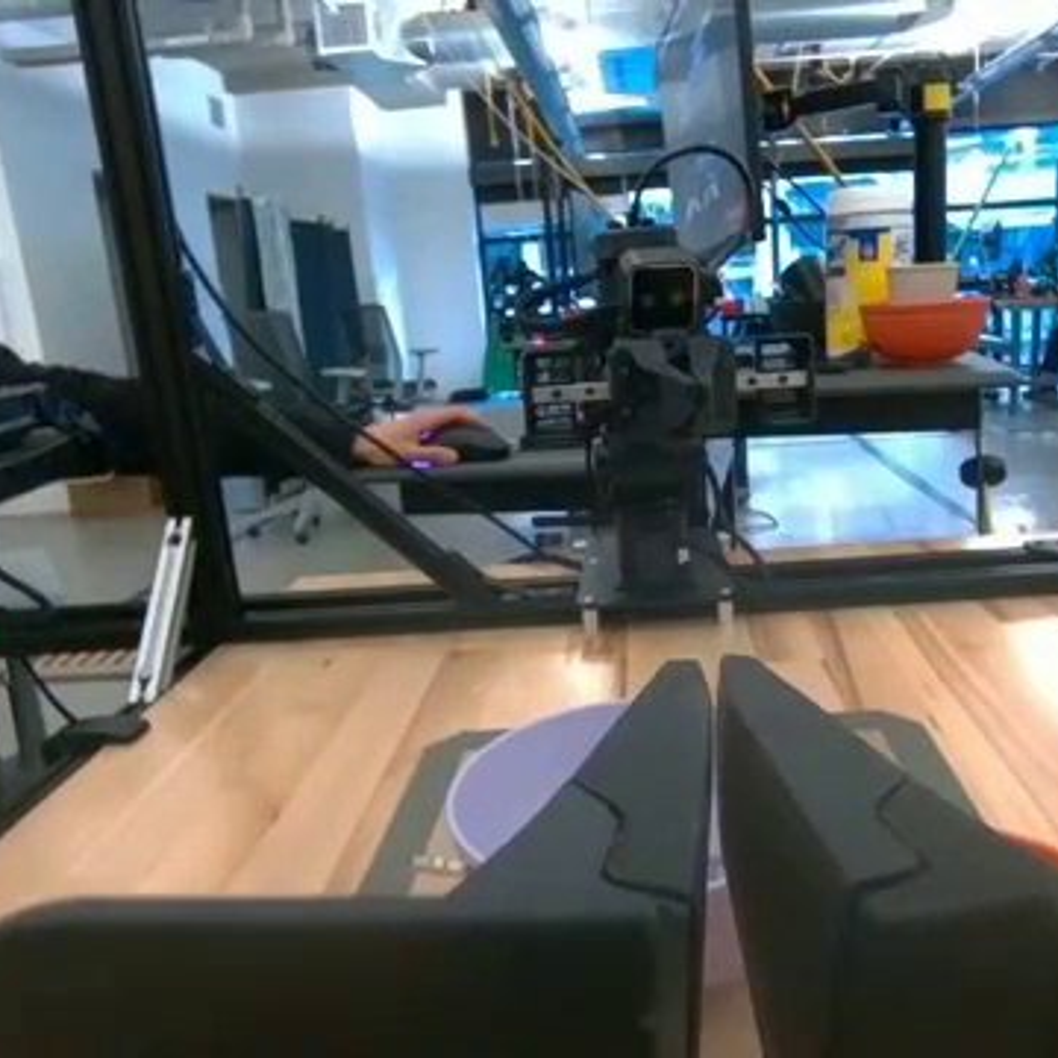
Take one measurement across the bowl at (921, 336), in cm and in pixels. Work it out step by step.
Physical size ~ 12.7 cm
Edge pixels: (869, 337), (984, 329)
Size in pixels = sqrt((984 - 869)**2 + (337 - 329)**2) = 115 px
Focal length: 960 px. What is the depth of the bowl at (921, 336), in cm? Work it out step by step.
Distance from the camera = focal length * physical size / size in pixels = 960 * 12.7 / 115 = 106.0 cm
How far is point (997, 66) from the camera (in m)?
4.934
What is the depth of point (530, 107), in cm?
492.7
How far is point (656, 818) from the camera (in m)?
0.068
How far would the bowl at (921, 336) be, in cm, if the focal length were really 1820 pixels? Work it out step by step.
Distance from the camera = focal length * physical size / size in pixels = 1820 * 12.7 / 115 = 201.0 cm
